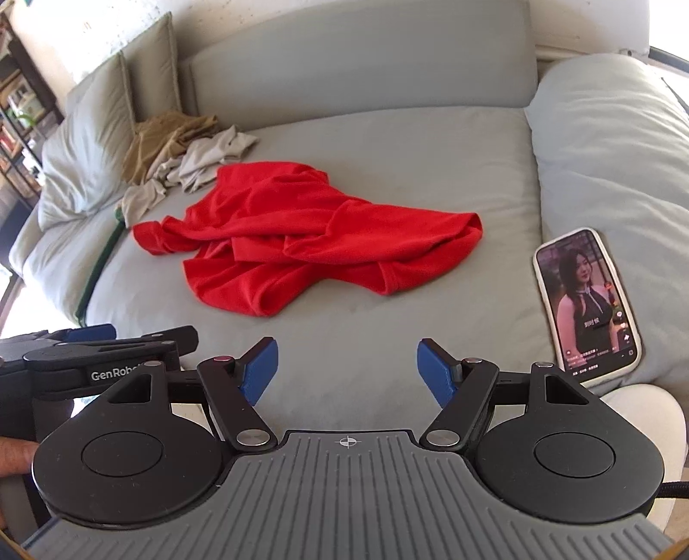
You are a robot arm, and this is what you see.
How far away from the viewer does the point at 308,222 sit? 15.6 in.
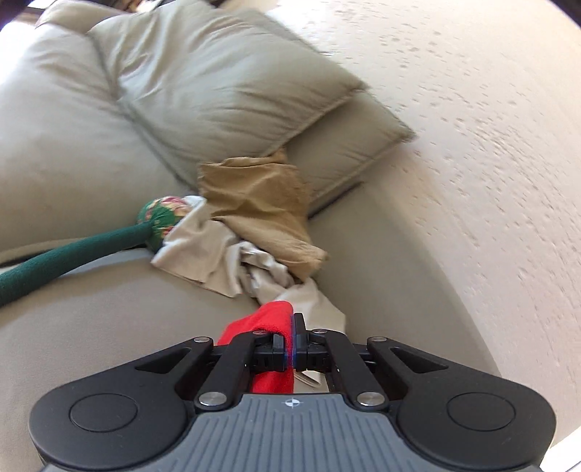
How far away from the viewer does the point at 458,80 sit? 21.9 in.
